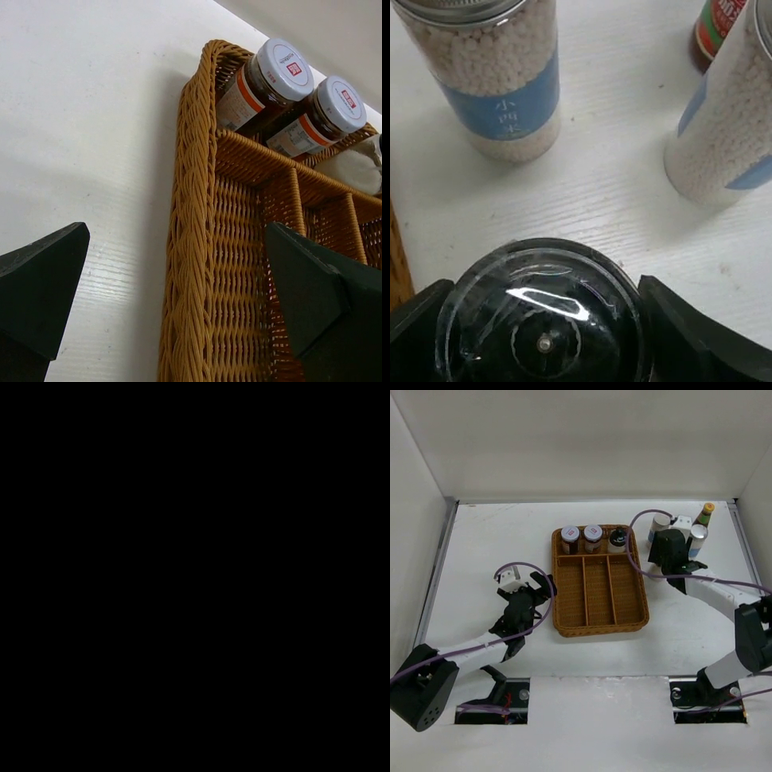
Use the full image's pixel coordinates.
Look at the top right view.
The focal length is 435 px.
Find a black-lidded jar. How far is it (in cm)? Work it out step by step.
Pixel: (544, 361)
Opposite edges: (439, 372), (644, 330)
Apparent span = sqrt((644 - 439)**2 + (372 - 330)**2) = 209 px
True span ~ 5.5 cm
Depth = focal length * true span / apparent span = 435 * 5.5 / 209 = 11.4 cm
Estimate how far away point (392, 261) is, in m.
0.236
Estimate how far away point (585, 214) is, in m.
0.264
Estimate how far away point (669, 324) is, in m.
0.103
